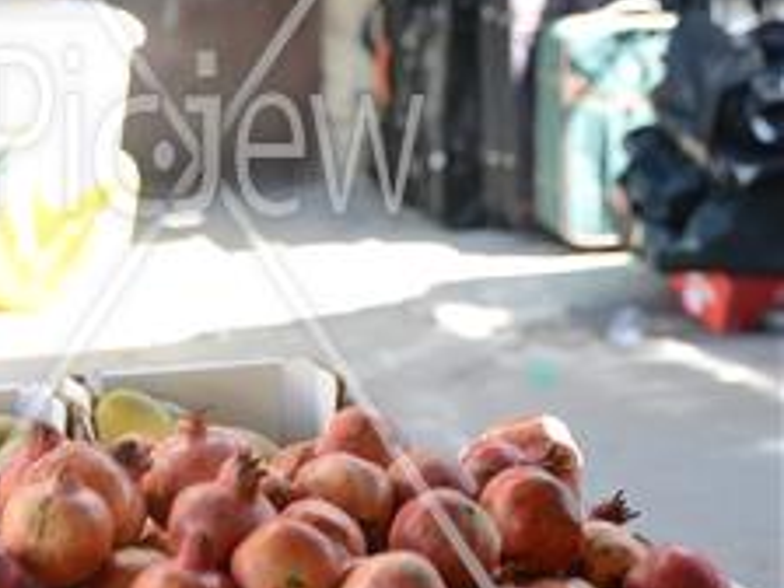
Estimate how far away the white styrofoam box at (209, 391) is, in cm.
235.9
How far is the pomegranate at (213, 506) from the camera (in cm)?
174.0
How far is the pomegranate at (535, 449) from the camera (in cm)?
204.5
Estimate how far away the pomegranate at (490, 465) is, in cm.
197.9
